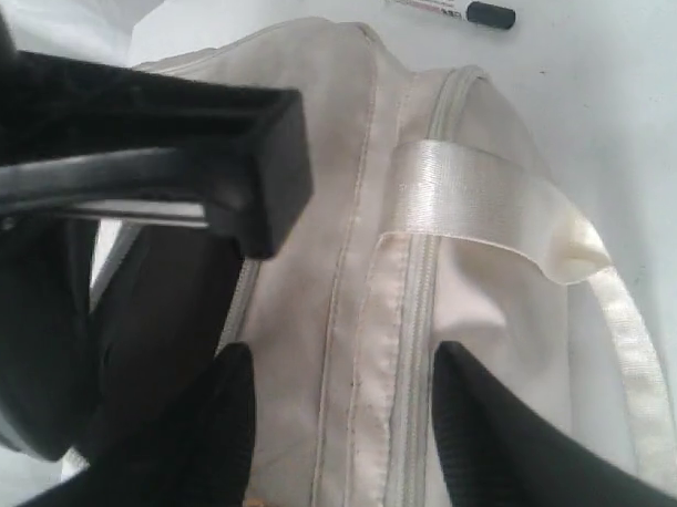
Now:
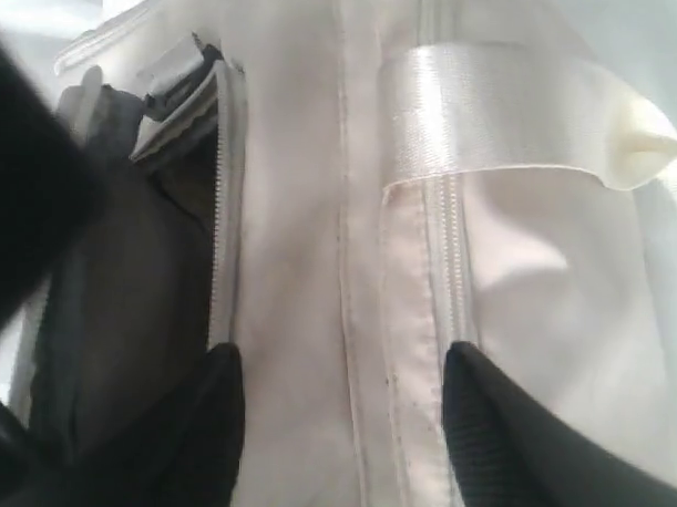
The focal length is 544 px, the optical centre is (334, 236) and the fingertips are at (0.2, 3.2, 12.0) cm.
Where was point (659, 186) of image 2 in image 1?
[588, 288]
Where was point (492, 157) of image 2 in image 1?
[465, 231]
